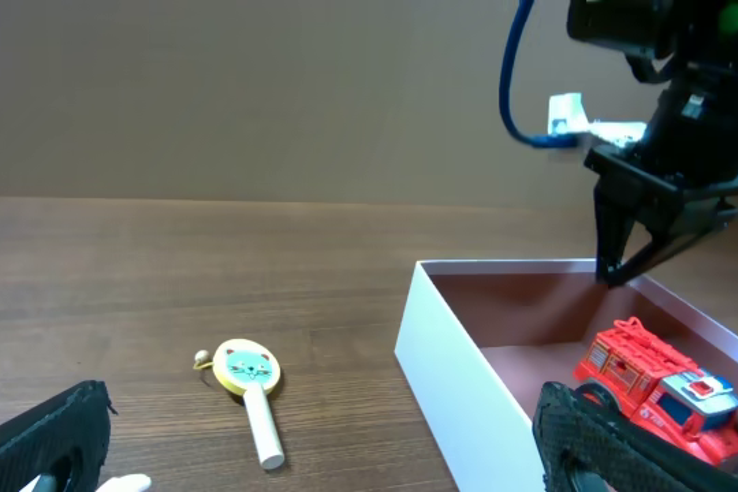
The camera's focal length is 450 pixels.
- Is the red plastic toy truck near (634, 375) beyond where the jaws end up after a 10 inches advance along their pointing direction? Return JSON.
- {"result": false}
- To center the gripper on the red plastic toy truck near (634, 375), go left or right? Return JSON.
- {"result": "right"}
